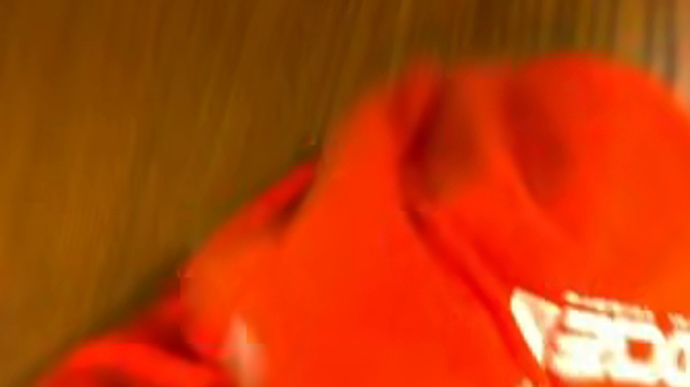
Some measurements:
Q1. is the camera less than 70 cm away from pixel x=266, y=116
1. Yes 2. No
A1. 1

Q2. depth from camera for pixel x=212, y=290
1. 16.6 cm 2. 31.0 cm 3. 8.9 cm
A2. 2

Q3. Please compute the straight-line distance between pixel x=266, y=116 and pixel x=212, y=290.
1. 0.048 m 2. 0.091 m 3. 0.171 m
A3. 2

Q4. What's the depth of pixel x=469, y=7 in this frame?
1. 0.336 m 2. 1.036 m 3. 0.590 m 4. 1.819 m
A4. 1

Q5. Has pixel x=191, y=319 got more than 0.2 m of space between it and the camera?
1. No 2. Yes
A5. 2

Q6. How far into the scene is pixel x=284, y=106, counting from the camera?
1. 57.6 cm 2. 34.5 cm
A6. 2

